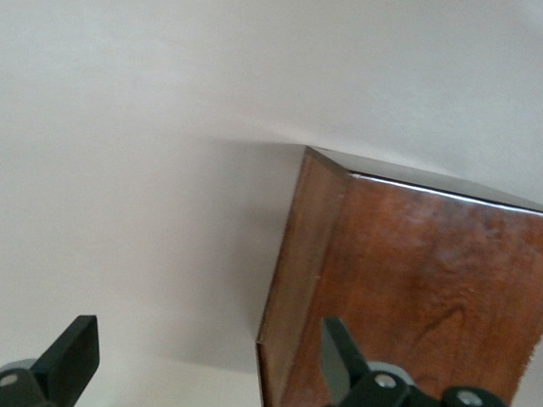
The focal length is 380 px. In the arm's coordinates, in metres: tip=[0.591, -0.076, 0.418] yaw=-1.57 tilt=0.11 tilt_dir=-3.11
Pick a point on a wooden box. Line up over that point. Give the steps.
Wooden box: at (417, 298)
Where the gripper would land: (225, 178)
Gap right in the image ≈ 0.203 m
Gap up in the image ≈ -0.097 m
Image right, in the arm's axes = (cos(yaw), sin(yaw)) = (cos(-1.57), sin(-1.57)) = (0.001, -1.000)
Image up, in the arm's axes = (-sin(yaw), cos(yaw)) = (1.000, 0.001)
Move = gap right × image right + gap up × image up = 0.203 × (0.001, -1.000) + (-0.097) × (1.000, 0.001) = (-0.097, -0.203) m
Goal = tip + move = (0.591, -0.076) + (-0.097, -0.203) = (0.494, -0.279) m
Distance to move = √((-0.097)² + (-0.203)²) = 0.225 m
Lined up before moving (within 0.02 m)? 0.225 ≥ 0.02, so no
